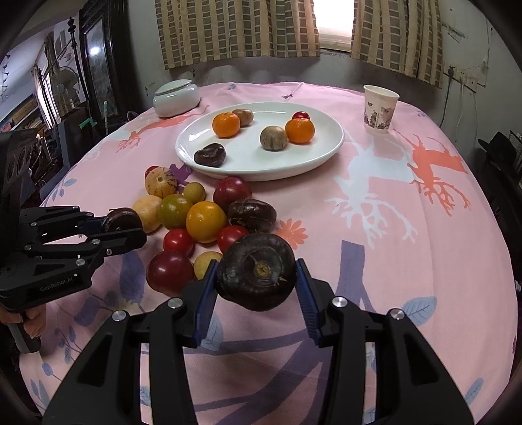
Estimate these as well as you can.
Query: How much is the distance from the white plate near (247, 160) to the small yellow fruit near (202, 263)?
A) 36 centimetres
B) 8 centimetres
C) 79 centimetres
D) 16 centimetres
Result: D) 16 centimetres
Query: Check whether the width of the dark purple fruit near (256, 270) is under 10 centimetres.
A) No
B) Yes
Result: B) Yes
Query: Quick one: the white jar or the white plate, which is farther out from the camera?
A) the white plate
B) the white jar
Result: B) the white jar
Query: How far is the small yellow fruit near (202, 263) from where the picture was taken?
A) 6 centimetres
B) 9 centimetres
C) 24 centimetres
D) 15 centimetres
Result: D) 15 centimetres
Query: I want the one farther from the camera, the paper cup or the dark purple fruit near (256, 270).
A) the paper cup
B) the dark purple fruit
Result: A) the paper cup
